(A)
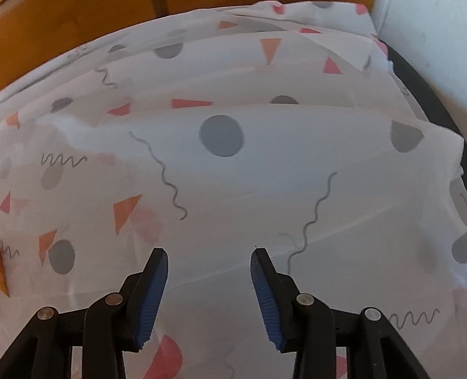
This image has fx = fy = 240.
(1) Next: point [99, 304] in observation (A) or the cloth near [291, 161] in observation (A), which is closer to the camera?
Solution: Closer: point [99, 304] in observation (A)
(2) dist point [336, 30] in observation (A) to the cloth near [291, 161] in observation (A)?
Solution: Close to 203 millimeters.
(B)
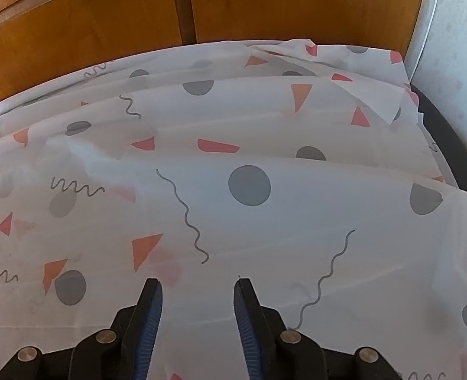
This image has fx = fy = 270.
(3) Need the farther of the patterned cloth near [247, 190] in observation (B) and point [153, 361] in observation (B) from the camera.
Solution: The patterned cloth near [247, 190] in observation (B), I'd say.
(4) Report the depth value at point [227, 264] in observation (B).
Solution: Somewhere near 185 millimeters.
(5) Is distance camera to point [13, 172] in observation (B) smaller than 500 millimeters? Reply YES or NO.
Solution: YES
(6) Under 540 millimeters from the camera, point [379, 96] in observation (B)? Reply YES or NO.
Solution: YES
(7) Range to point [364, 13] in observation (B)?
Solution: 306 millimeters.
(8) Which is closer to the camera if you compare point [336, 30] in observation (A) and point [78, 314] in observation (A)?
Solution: Point [78, 314] in observation (A) sits closer.
